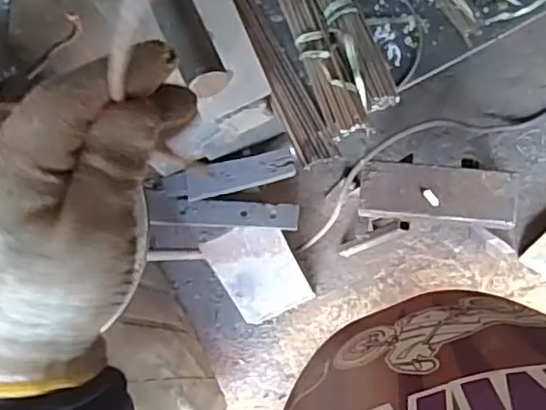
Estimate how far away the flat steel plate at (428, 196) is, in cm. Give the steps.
Edges: (359, 188), (517, 201)
True span ~ 28.6 cm
Apparent span = sqrt((517 - 359)**2 + (201 - 188)**2) = 159 px
Focal length ~ 610 px
Depth = focal length * true span / apparent span = 610 * 28.6 / 159 = 109.7 cm
